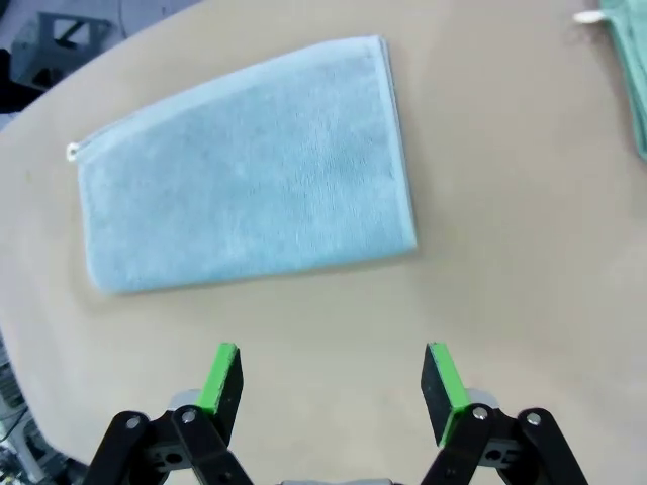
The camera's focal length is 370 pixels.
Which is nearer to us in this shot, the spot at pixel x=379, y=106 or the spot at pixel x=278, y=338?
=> spot at pixel x=379, y=106
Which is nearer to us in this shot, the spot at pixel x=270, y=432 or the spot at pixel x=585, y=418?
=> spot at pixel x=585, y=418
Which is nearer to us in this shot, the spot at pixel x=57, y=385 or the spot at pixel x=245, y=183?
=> spot at pixel x=245, y=183
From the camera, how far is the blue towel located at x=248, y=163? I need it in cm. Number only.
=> 30.0
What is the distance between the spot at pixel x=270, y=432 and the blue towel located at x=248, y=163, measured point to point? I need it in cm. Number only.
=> 27.9
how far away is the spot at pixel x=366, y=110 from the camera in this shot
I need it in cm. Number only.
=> 26.5
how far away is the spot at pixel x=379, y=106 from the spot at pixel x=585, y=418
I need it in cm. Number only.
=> 34.7
